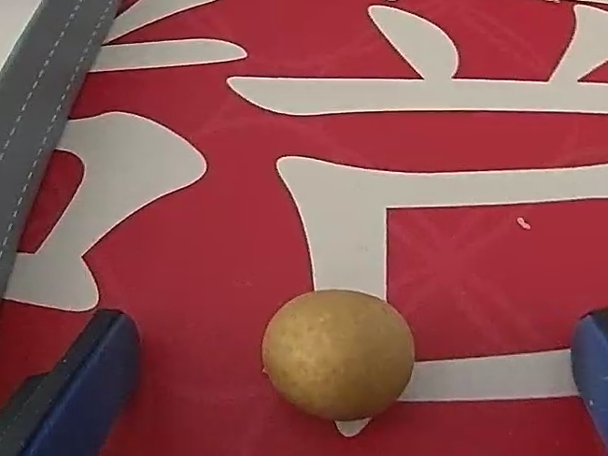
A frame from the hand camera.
> Seen from the wrist camera, is moving the white grey-rimmed tray seen at (33, 121) toward the round yellow-brown fruit seen at (338, 355) a move to the right or to the left?
Right.
> Tell me whether the white grey-rimmed tray seen at (33, 121) needs to go down or up in the image to reach the round yellow-brown fruit seen at (338, 355).
Down.
> Is the round yellow-brown fruit seen at (338, 355) under 4.8 centimetres across? Return a boolean.
True
